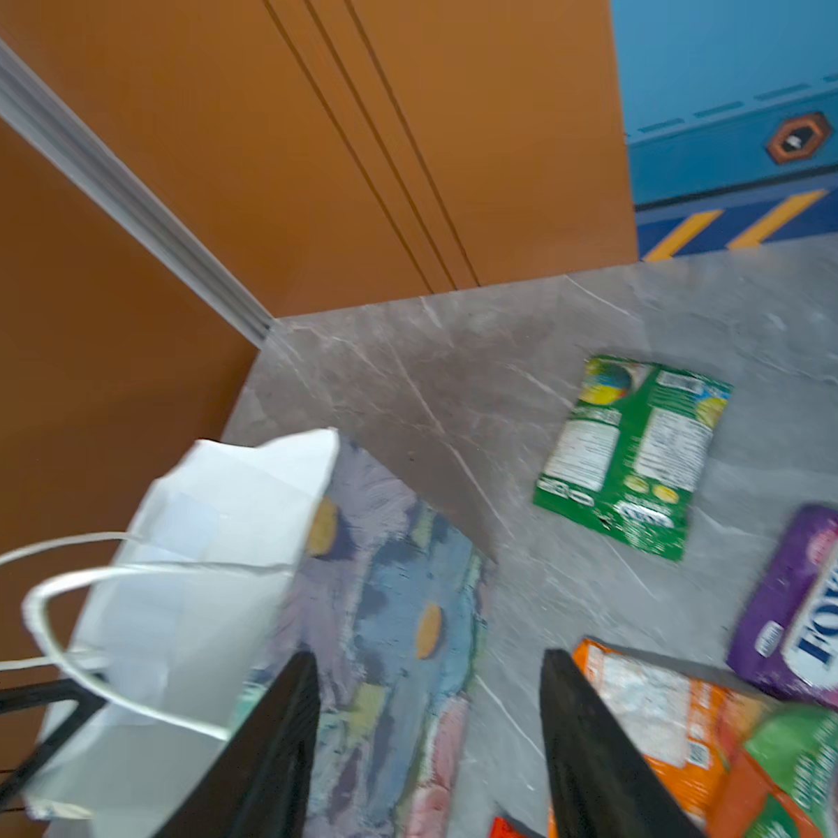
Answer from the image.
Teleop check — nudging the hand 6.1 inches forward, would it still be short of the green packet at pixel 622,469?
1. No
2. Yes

2

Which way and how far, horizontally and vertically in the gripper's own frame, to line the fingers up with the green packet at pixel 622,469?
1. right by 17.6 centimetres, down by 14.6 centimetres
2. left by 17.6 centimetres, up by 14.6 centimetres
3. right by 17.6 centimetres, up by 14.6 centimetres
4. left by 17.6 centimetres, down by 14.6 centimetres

1

